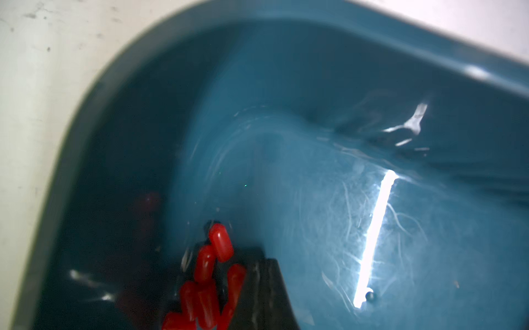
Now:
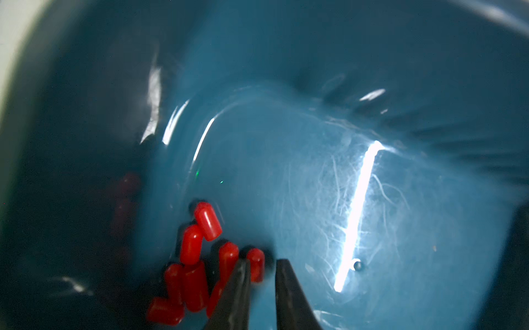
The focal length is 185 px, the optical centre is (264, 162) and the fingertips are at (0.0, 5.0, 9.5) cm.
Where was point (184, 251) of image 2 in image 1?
[198, 270]
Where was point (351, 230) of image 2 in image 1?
[364, 259]
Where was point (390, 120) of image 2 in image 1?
[404, 152]
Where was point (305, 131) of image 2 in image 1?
[316, 158]
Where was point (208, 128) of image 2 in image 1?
[224, 153]
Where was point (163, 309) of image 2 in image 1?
[177, 324]
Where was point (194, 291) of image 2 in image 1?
[205, 309]
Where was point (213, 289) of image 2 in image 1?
[223, 309]
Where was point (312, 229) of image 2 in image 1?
[322, 256]
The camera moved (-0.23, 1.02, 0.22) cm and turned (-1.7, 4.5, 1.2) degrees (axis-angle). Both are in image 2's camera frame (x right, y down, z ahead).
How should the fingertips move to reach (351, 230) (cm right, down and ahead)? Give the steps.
Match in image 1: (364, 259)
Lens distortion: small, but non-square pixels can throw off triangulation
Depth ≈ 10.4 cm
Right of the camera ≈ 4.9 cm
Down from the camera ≈ 3.6 cm
Offset = (right, down, depth) − fingertips = (4.9, 3.6, 10.4) − (0.0, 5.0, 9.5) = (4.9, -1.4, 0.9) cm
Between the fingers? maybe
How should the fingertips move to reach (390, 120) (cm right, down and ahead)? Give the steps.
Match in image 1: (404, 152)
Lens distortion: small, but non-square pixels can throw off triangulation
Depth ≈ 9.0 cm
Right of the camera ≈ 6.2 cm
Down from the camera ≈ -1.9 cm
Offset = (right, down, depth) − fingertips = (6.2, -1.9, 9.0) − (0.0, 5.0, 9.5) = (6.2, -6.9, -0.5) cm
Between the fingers? no
